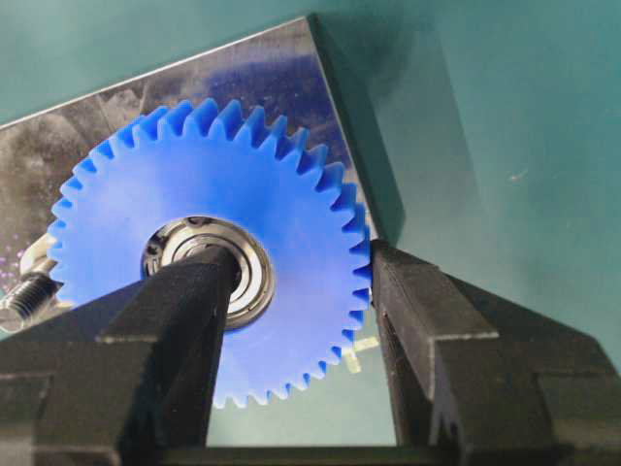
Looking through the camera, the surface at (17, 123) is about 22.2 cm away.
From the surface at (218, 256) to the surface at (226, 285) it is 0.7 cm.
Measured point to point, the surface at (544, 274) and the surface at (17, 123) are 20.6 cm apart.
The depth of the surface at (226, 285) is 14.1 cm.
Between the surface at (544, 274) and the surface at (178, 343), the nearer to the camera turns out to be the surface at (178, 343).
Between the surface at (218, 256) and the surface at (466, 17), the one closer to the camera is the surface at (218, 256).
